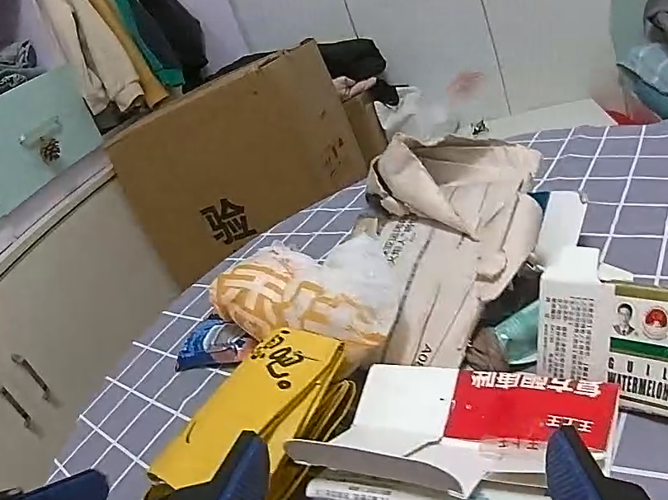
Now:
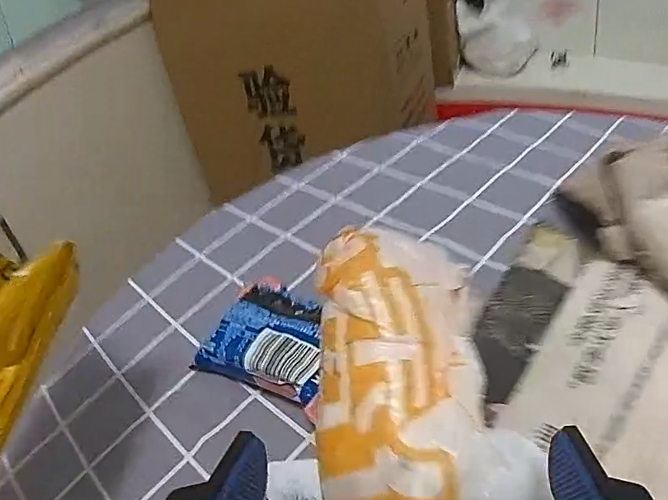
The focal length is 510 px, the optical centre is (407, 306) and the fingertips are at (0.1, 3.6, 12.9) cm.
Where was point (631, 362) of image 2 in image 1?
[409, 265]
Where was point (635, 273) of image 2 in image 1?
[410, 219]
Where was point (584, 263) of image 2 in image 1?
[382, 226]
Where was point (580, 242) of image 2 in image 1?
[380, 217]
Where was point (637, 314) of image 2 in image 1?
[411, 239]
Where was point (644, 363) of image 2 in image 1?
[416, 262]
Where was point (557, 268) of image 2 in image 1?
[368, 235]
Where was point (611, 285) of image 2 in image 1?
[397, 231]
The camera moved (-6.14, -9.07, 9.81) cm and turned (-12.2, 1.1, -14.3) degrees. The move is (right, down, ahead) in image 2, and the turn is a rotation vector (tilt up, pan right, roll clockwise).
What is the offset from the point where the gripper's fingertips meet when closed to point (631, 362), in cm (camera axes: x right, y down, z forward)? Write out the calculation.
Same point in image 1: (409, 265)
Lens distortion: large, but it mostly cancels out here
Corrected for the turn = (409, 265) rotated by (12.2, -1.1, 14.3) degrees = (424, 154)
Parallax in y = 154 - 362 = -208 px
Pixels from centre = 154 - 306 = -152 px
Depth = (focal length * move down - pixels from centre * move ahead) / parallax = (510 * (-9.07) - (-152) * 9.81) / (-208) = (-4625.7 - (-1491.12)) / (-208) = -3134.58 / (-208) = 15.1 cm
Right of the camera: about 7.1 cm
Down from the camera: about 1.8 cm
Offset = (right, down, depth) - fingertips = (7.1, 1.8, 15.1) - (0.1, 3.6, 12.9) = (7.0, -1.8, 2.2) cm
Would closing now pinch that exact spot? no
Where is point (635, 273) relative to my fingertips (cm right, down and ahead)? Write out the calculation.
Same point in image 1: (410, 219)
Lens distortion: too large to triangulate
Depth: about 15.9 cm
Right of the camera: about 7.7 cm
Down from the camera: about -1.1 cm
Offset = (right, down, depth) - fingertips = (7.7, -1.1, 15.9) - (0.1, 3.6, 12.9) = (7.6, -4.7, 3.0) cm
Would closing now pinch that exact spot? no
